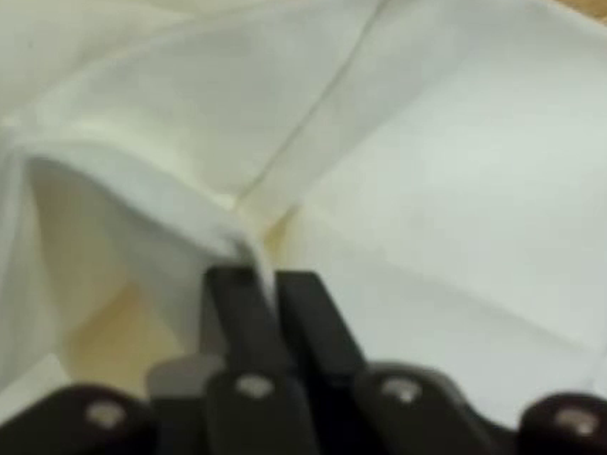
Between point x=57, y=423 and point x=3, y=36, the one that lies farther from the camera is point x=3, y=36.
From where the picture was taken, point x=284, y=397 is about 13 centimeters away.
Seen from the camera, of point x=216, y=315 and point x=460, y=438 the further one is point x=216, y=315.
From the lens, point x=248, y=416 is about 12 centimeters away.
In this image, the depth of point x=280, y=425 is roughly 12 centimeters.
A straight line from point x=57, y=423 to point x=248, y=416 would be 2 centimeters long.
